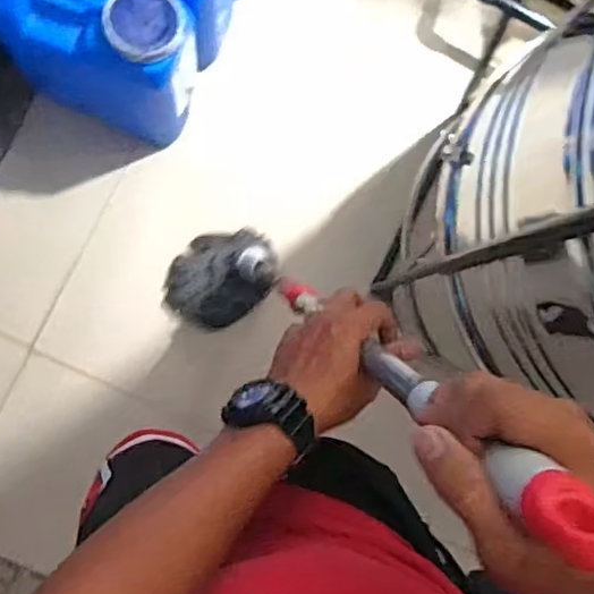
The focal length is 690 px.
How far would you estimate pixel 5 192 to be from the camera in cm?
141.6

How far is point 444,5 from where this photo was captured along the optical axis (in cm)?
154.8

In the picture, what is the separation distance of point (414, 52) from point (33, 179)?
87.9 cm

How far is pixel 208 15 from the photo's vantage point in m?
1.226

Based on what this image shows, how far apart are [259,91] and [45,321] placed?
686 millimetres

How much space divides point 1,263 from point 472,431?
129.9 centimetres

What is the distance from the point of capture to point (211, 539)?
1.419ft

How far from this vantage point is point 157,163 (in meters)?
1.493

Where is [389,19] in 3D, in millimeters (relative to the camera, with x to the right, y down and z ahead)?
(213, -634, 1572)

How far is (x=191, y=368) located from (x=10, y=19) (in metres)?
0.728

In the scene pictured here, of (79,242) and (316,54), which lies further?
(316,54)

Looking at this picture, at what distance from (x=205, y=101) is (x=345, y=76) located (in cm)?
32.7

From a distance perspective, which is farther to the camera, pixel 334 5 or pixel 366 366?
pixel 334 5

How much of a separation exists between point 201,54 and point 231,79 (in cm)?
23.6

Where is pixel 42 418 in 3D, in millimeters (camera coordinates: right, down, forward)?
(-522, 250, 1447)

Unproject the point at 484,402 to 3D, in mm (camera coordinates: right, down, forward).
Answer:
(87, 49, 316)

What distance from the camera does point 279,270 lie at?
1433mm

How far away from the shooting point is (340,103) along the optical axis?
5.221 ft

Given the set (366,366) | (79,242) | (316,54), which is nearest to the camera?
(366,366)

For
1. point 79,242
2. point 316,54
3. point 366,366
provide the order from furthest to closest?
1. point 316,54
2. point 79,242
3. point 366,366

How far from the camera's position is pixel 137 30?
1.073m

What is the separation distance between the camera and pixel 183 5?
3.699 ft

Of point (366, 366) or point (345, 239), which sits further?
point (345, 239)
